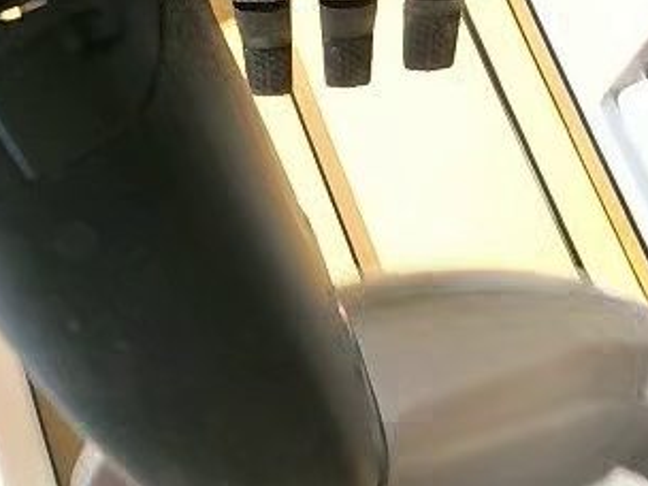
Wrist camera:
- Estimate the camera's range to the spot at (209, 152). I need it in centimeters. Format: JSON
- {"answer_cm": 6.0}
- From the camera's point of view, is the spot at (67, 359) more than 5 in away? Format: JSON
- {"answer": false}
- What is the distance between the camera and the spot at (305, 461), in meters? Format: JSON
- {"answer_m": 0.087}
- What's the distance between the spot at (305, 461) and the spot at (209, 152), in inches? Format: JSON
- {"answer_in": 1.8}
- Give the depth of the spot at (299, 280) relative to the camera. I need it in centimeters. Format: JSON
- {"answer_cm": 7.3}
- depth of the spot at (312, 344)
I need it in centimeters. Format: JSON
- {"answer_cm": 7.7}
